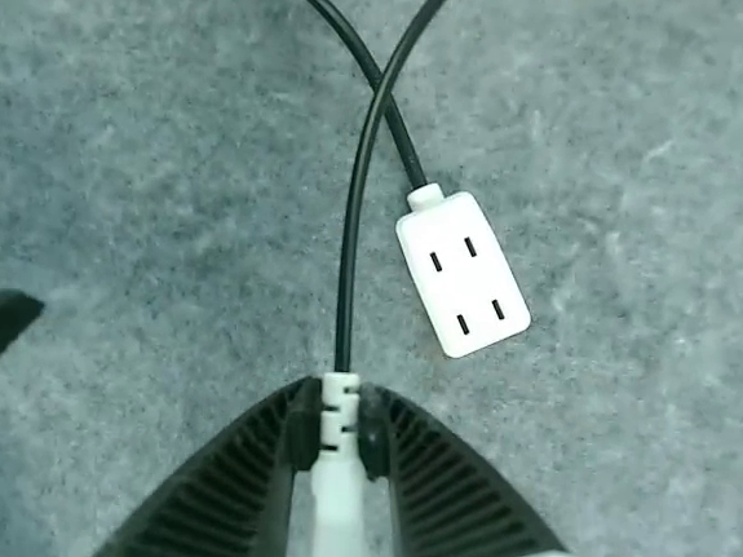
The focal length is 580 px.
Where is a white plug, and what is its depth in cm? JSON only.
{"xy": [460, 269], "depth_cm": 18.5}
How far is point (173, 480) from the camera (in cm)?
9.2
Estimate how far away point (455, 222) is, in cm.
18.7
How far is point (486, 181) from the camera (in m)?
0.20
